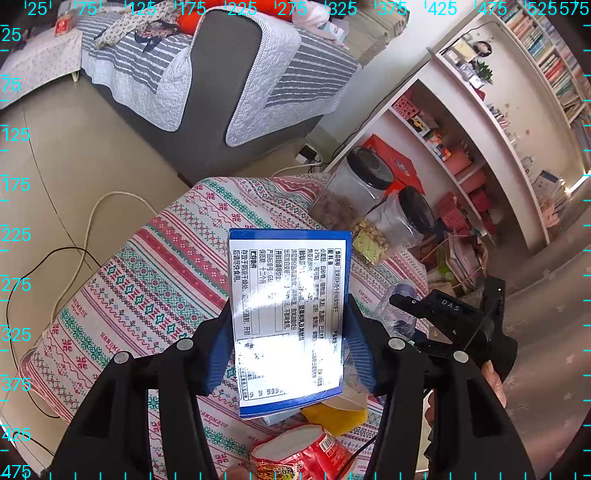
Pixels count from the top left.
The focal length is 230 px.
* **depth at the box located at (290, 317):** 10.5 cm
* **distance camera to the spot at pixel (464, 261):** 82.5 cm
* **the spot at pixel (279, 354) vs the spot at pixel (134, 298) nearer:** The spot at pixel (279, 354)
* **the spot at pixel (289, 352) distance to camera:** 10.4 cm
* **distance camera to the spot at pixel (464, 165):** 79.8 cm
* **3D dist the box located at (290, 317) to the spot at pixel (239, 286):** 2.9 cm
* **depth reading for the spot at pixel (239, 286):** 9.8 cm
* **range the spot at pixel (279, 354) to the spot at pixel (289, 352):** 0.5 cm
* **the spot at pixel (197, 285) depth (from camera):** 27.3 cm
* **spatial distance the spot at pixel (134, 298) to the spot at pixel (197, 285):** 8.6 cm
